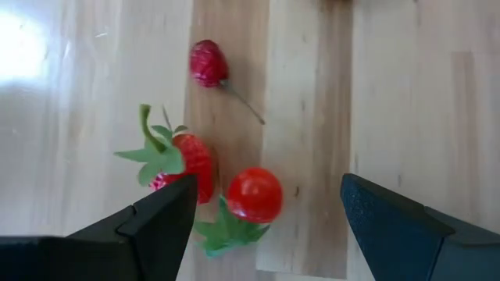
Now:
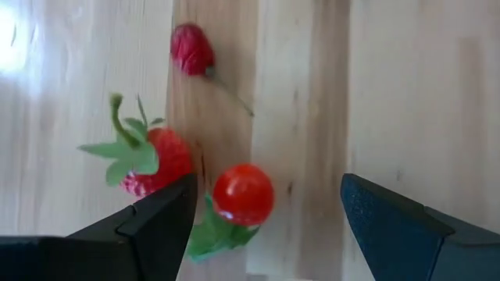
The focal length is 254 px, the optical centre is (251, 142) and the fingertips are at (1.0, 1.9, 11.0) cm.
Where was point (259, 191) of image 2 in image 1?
[270, 192]
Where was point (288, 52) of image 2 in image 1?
[296, 66]
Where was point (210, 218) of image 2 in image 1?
[223, 216]
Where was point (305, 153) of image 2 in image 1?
[312, 158]
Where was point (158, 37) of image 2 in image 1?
[176, 53]
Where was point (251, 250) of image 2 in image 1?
[261, 247]
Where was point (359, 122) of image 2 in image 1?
[361, 129]
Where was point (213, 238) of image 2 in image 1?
[226, 235]
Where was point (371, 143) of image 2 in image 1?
[372, 149]
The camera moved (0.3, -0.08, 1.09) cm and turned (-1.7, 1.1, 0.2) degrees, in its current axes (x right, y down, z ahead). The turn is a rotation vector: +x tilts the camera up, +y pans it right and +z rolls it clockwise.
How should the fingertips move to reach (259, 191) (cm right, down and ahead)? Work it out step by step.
Same point in image 1: (270, 192)
Lens distortion: small
Corrected for the turn = (270, 192) rotated by (1.7, -1.1, -0.2) degrees = (265, 184)
Disparity in y = 184 - 191 = -7 px, too small to triangulate
Depth: about 10.2 cm
Right of the camera = (x - centre x) * depth / focal length = (259 - 251) * 10.2 / 254 = 0.3 cm
Down from the camera = (y - centre y) * depth / focal length = (191 - 142) * 10.2 / 254 = 2.0 cm
From the fingertips = (right, down, depth) - fingertips = (0.3, 2.0, 10.2) - (1.0, 1.9, 11.0) = (-0.7, 0.1, -0.8) cm
Between the fingers? yes
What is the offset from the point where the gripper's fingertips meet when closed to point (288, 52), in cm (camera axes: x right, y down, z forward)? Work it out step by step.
Same point in image 1: (296, 66)
Lens distortion: small
Corrected for the turn = (296, 66) rotated by (1.7, -1.1, -0.2) degrees = (291, 58)
Disparity in y = 58 - 52 = 6 px, too small to triangulate
Depth: about 12.2 cm
Right of the camera = (x - centre x) * depth / focal length = (288 - 251) * 12.2 / 254 = 1.8 cm
Down from the camera = (y - centre y) * depth / focal length = (52 - 142) * 12.2 / 254 = -4.3 cm
From the fingertips = (right, down, depth) - fingertips = (1.8, -4.3, 12.2) - (1.0, 1.9, 11.0) = (0.8, -6.2, 1.2) cm
Between the fingers? no
